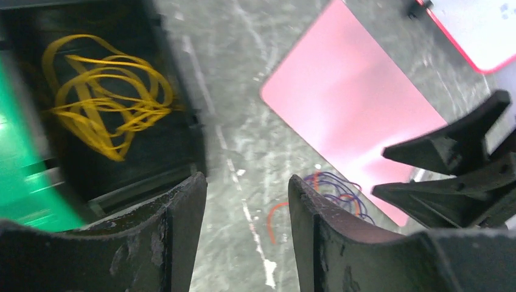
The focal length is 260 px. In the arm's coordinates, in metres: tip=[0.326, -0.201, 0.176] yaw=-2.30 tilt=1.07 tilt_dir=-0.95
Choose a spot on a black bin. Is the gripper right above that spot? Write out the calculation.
Black bin: pixel (58, 17)
Where the gripper would land: (196, 180)
Gap right in the picture ≈ -0.130 m
Gap up in the picture ≈ 0.129 m
Picture right, in the arm's axes = (cos(yaw), sin(yaw)) = (cos(-2.30), sin(-2.30)) = (-0.666, -0.746)
Picture up, in the arm's axes = (-sin(yaw), cos(yaw)) = (0.746, -0.666)
Move = gap right × picture right + gap up × picture up = -0.130 × (-0.666, -0.746) + 0.129 × (0.746, -0.666) = (0.183, 0.011) m
Goal = tip + move = (0.326, -0.201) + (0.183, 0.011) = (0.509, -0.190) m
Distance to move = √(0.183² + 0.011²) = 0.183 m
Lined up (within 0.02 m)? 0.183 ≥ 0.02, so no
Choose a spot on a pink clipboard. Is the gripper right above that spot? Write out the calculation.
Pink clipboard: pixel (339, 91)
Where the gripper would land: (196, 180)
Gap right in the picture ≈ 0.200 m
Gap up in the picture ≈ 0.133 m
Picture right, in the arm's axes = (cos(yaw), sin(yaw)) = (cos(-2.30), sin(-2.30)) = (-0.666, -0.746)
Picture up, in the arm's axes = (-sin(yaw), cos(yaw)) = (0.746, -0.666)
Move = gap right × picture right + gap up × picture up = 0.200 × (-0.666, -0.746) + 0.133 × (0.746, -0.666) = (-0.034, -0.238) m
Goal = tip + move = (0.326, -0.201) + (-0.034, -0.238) = (0.292, -0.439) m
Distance to move = √((-0.034)² + (-0.238)²) = 0.240 m
Lined up (within 0.02 m)? 0.240 ≥ 0.02, so no
